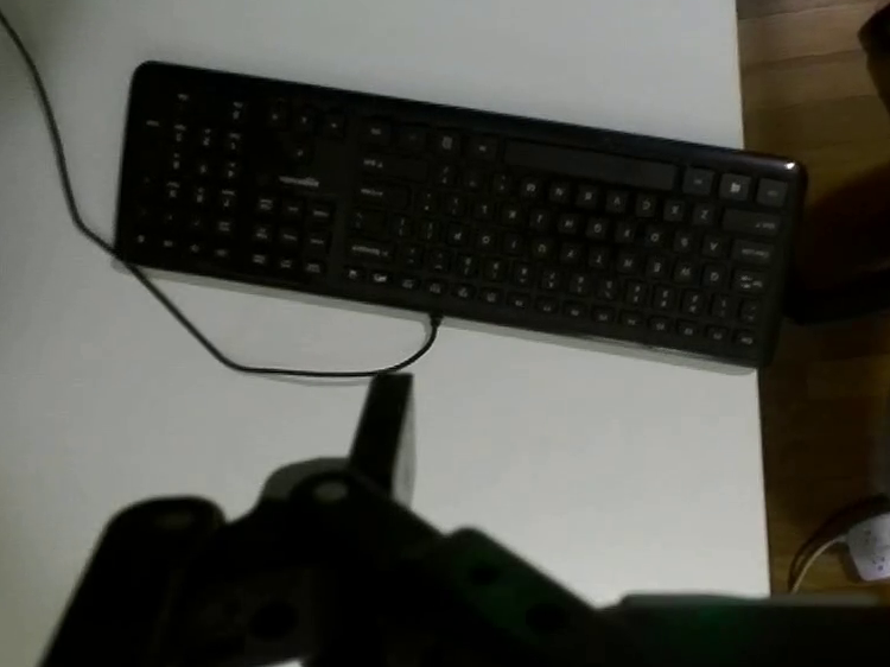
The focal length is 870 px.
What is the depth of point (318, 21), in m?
0.575
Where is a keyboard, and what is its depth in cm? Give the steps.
Location: (512, 221)
Edge pixels: (123, 156), (788, 265)
Size in the image = √((788 − 123)² + (265 − 156)²) = 674 px
True size ≈ 45.1 cm
Depth = focal length × true size / size in the image = 870 × 45.1 / 674 = 58.2 cm
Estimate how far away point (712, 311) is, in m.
0.575
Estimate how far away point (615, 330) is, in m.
0.584
